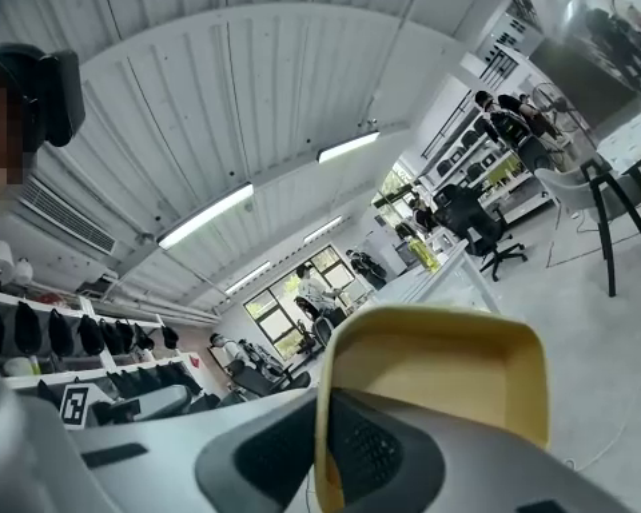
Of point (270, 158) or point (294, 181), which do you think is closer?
point (270, 158)

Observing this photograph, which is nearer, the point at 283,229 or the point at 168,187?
the point at 168,187

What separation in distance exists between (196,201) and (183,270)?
1.48 meters

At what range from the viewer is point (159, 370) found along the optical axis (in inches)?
48.55

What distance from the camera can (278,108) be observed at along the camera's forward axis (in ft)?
6.70

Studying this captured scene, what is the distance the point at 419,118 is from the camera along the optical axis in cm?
352.3

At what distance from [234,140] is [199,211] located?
33.71 inches

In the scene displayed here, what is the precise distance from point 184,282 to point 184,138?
8.851 feet

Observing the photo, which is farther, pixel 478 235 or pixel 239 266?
pixel 239 266

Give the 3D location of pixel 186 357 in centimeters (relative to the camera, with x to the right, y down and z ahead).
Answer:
(-151.7, 107.3, 183.5)

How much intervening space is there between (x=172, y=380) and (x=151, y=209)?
179.2 cm

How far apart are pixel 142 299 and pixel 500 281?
14.247 ft

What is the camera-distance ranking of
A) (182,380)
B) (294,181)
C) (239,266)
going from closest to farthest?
(182,380), (294,181), (239,266)

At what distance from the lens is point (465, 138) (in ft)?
8.88

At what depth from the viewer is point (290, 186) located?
339.1 cm

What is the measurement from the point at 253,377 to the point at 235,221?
234.8 centimetres

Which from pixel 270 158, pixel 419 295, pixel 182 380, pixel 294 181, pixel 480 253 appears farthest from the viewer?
pixel 294 181

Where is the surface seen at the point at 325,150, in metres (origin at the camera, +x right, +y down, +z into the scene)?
(0.056, -1.438, 2.625)

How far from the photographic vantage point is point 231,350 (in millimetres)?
2694

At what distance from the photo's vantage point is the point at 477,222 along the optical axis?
69.58 inches

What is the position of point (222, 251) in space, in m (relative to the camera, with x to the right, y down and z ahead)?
(-1.810, -0.119, 3.551)

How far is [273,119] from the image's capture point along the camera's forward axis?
212.6cm

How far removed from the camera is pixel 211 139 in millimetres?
1833
